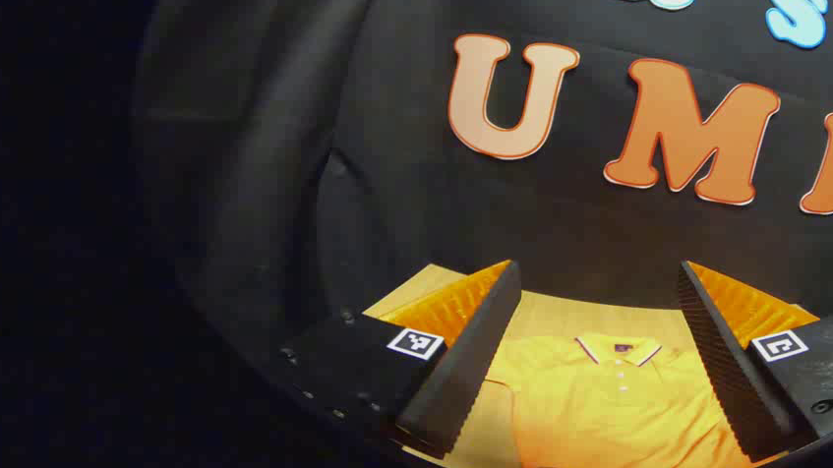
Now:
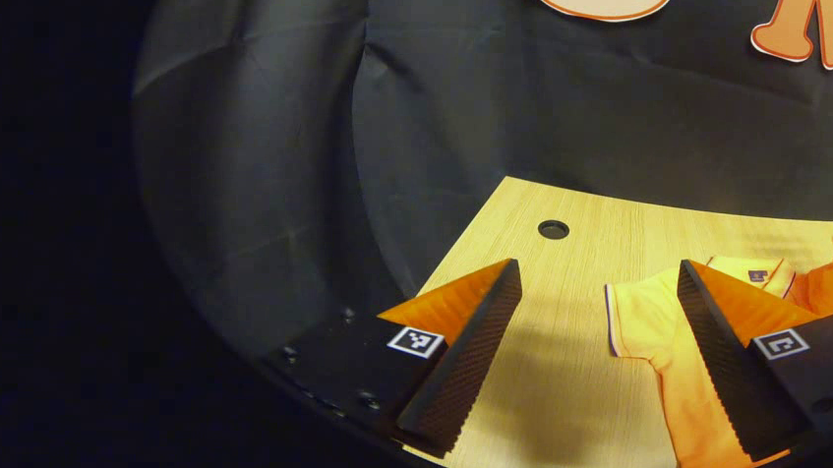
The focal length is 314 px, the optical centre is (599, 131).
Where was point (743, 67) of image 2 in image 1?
[603, 193]
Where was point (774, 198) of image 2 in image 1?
[645, 291]
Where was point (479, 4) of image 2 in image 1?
[415, 133]
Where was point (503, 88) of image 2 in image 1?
[428, 197]
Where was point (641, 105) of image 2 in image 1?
[524, 218]
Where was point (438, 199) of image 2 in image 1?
[375, 273]
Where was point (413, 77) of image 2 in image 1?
[365, 178]
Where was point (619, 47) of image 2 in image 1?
[509, 178]
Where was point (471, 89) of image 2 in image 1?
[405, 195]
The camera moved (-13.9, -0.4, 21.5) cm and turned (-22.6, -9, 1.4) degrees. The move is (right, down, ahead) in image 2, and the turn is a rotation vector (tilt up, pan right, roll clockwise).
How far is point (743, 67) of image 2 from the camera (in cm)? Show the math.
In image 1: (603, 193)
Lens distortion: too large to triangulate
Depth ≈ 50.3 cm
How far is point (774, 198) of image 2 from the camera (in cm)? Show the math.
In image 1: (645, 291)
Lens distortion: too large to triangulate
Depth ≈ 61.6 cm
